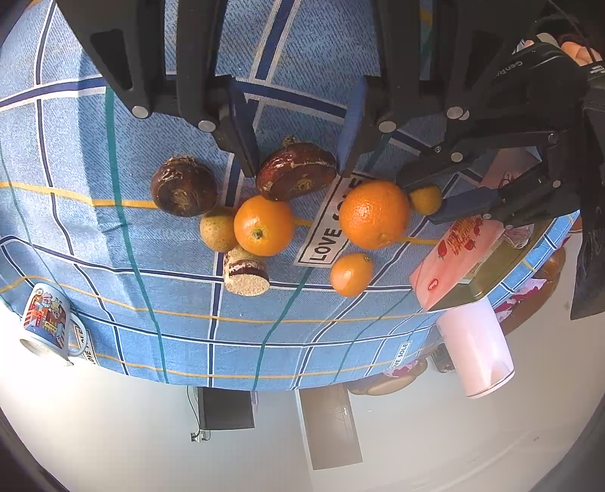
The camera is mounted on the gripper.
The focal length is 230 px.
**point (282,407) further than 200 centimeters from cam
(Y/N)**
Y

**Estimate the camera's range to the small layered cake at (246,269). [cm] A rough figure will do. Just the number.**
15

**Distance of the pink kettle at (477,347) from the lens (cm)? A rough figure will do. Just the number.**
31

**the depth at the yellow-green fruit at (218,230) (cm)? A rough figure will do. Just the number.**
13

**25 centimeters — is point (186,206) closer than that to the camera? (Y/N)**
Y

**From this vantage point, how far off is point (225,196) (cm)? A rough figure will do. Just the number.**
14

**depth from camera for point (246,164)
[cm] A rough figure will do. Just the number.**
10

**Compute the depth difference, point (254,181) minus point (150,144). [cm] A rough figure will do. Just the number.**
3

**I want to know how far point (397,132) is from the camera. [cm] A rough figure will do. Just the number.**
12

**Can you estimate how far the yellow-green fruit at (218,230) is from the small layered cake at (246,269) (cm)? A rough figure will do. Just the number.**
4

